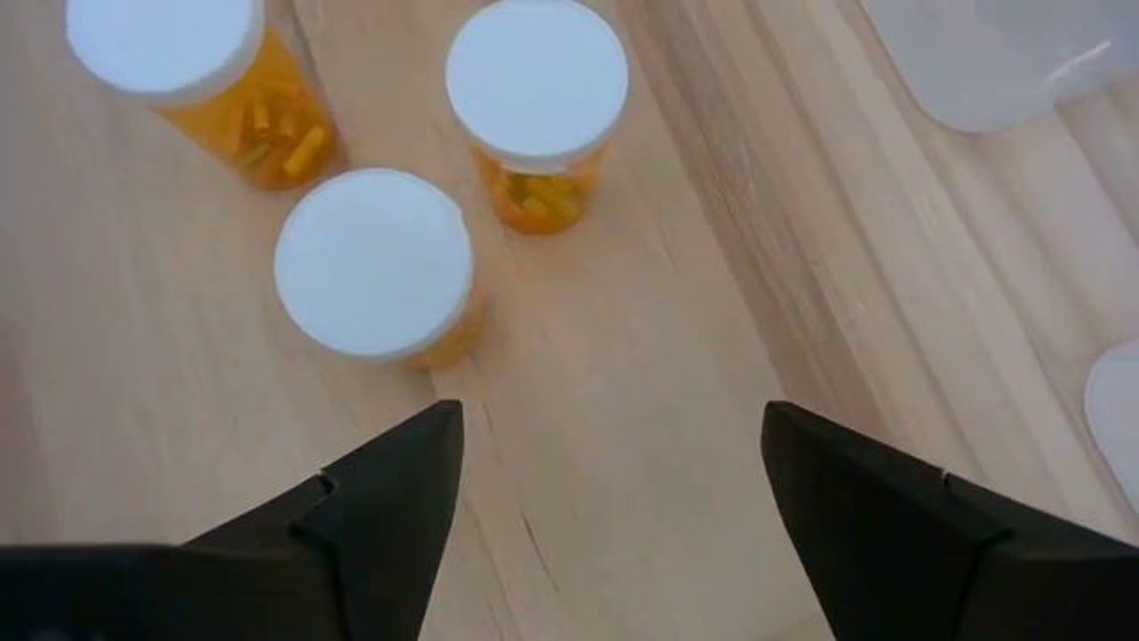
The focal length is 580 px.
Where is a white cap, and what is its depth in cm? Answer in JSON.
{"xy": [374, 267], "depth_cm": 13.2}
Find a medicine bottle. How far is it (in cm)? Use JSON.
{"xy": [191, 54], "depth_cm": 14.3}
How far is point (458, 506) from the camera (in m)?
0.19
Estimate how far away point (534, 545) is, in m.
0.18
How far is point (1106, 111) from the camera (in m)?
0.22
